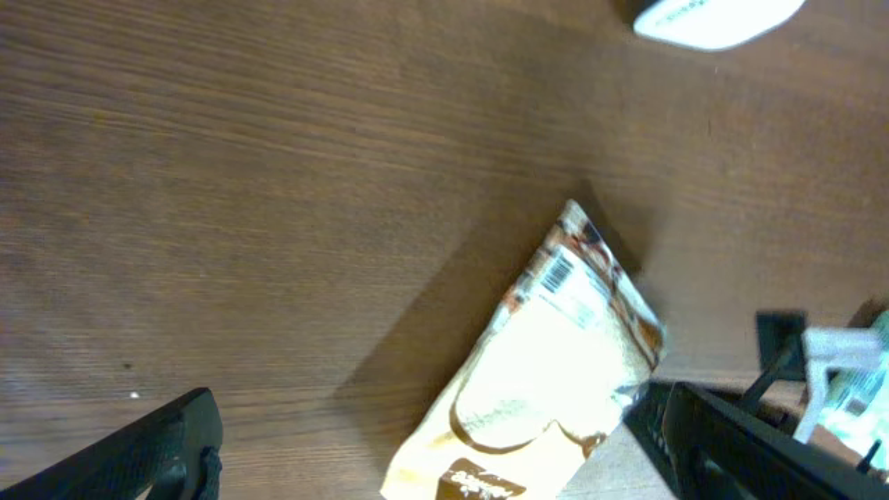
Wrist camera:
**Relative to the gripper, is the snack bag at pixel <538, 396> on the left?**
No.

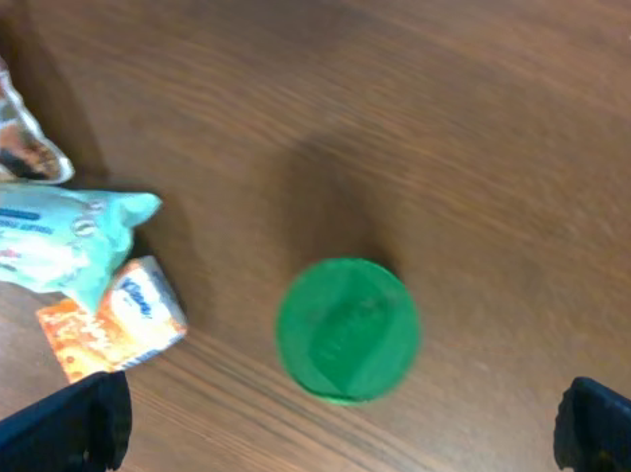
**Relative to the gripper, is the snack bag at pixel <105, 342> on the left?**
Yes.

